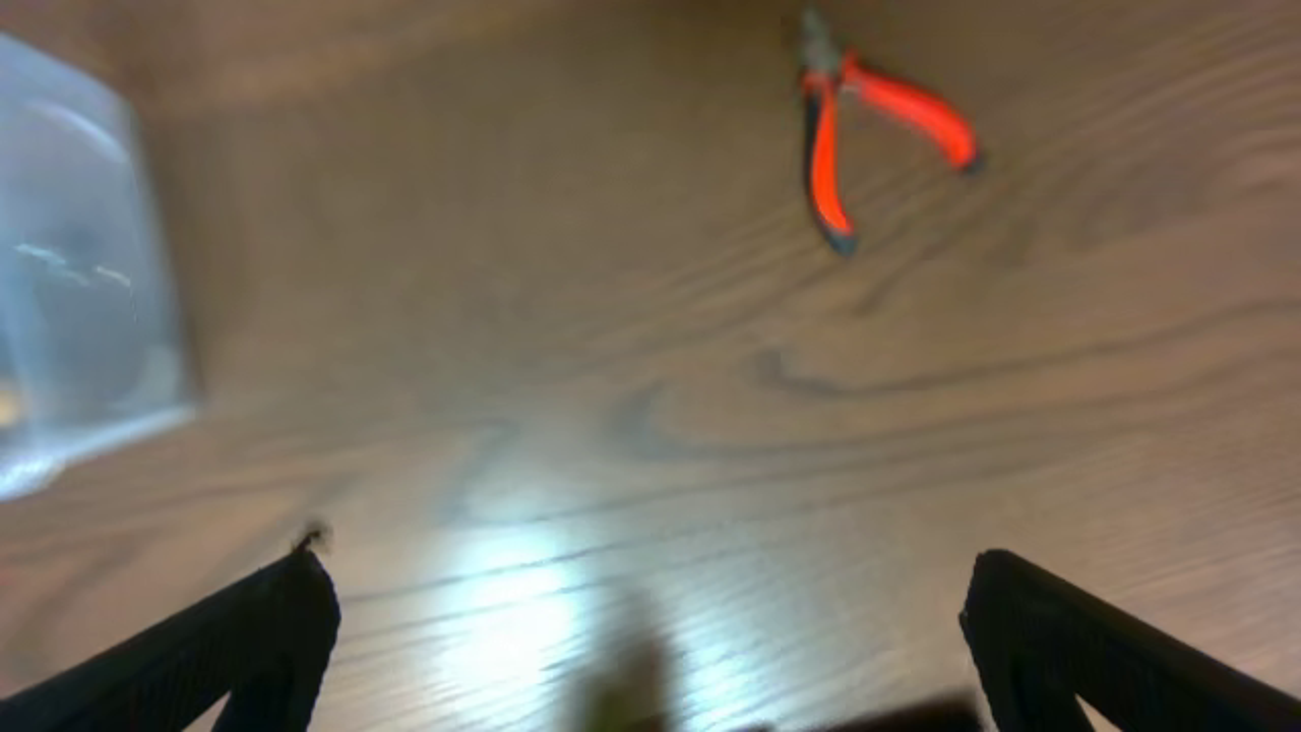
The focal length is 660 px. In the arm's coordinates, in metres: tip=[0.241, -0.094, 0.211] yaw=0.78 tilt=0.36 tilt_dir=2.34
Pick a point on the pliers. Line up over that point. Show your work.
Pliers: pixel (834, 72)
Spot straight below the gripper: (644, 404)
Offset right in the image ≈ 0.087 m
Offset up in the image ≈ 0.156 m
Image right, in the arm's axes = (cos(yaw), sin(yaw)) = (cos(0.78), sin(0.78)) = (0.711, 0.703)
Image up, in the arm's axes = (-sin(yaw), cos(yaw)) = (-0.703, 0.711)
Move = offset right · image right + offset up · image up = 0.087 · (0.711, 0.703) + 0.156 · (-0.703, 0.711) = (-0.048, 0.172) m
Target = tip + move = (0.241, -0.094) + (-0.048, 0.172) = (0.193, 0.078) m
Length of the move = √((-0.048)² + 0.172²) = 0.179 m
Lined up to begin with (within 0.02 m)? 0.179 ≥ 0.02, so no
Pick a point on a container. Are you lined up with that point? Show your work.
Container: pixel (92, 362)
Spot straight below the gripper: (644, 404)
Offset right in the image ≈ -0.270 m
Offset up in the image ≈ 0.018 m
Image right, in the arm's axes = (cos(yaw), sin(yaw)) = (cos(0.78), sin(0.78)) = (0.711, 0.703)
Image up, in the arm's axes = (-sin(yaw), cos(yaw)) = (-0.703, 0.711)
Move = offset right · image right + offset up · image up = -0.270 · (0.711, 0.703) + 0.018 · (-0.703, 0.711) = (-0.205, -0.177) m
Target = tip + move = (0.241, -0.094) + (-0.205, -0.177) = (0.036, -0.271) m
Length of the move = √((-0.205)² + (-0.177)²) = 0.271 m
Lined up (within 0.02 m)? 0.271 ≥ 0.02, so no
